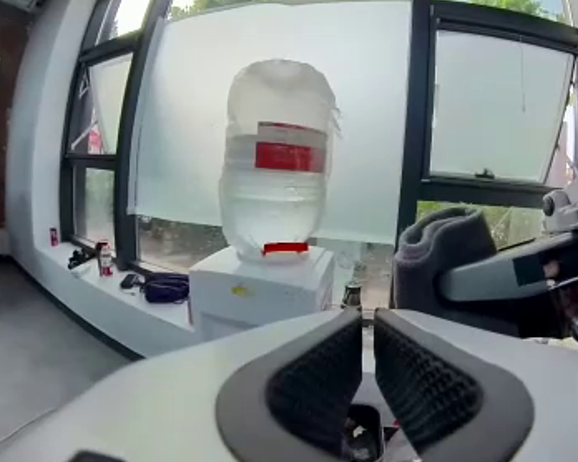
Estimate depth: the cloth at x=440, y=246.
A) 96 mm
B) 156 mm

B) 156 mm

From where this photo was taken, how far away is the dispenser at x=263, y=285?
A) 301 mm
B) 547 mm

B) 547 mm

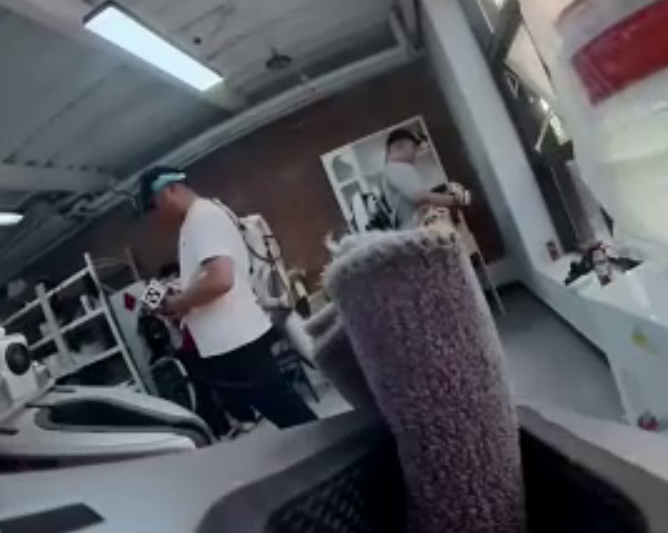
Estimate depth: the folded grey cloth at x=439, y=444.
A) 128 mm
B) 76 mm

B) 76 mm

From where this photo was taken, how far away is point x=261, y=329?
A) 3516 mm
B) 14464 mm
C) 7132 mm
D) 1734 mm

D) 1734 mm

